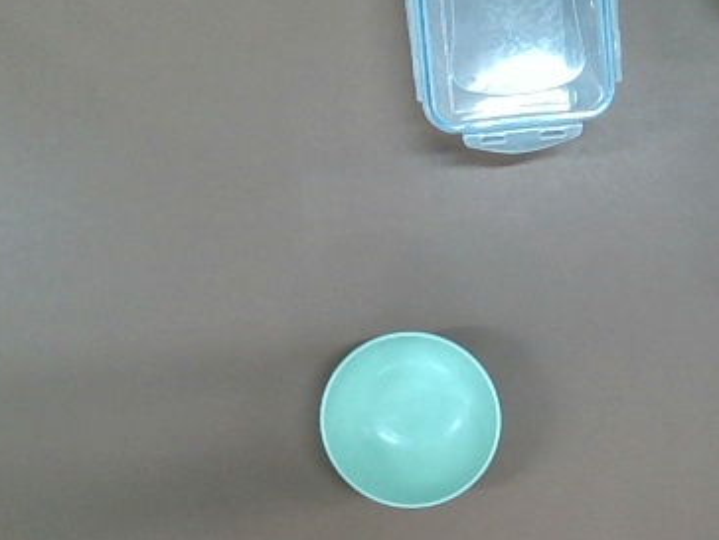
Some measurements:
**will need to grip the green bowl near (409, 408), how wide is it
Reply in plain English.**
Probably around 0.138 meters.

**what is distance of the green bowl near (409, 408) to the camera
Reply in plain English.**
Around 0.614 meters.

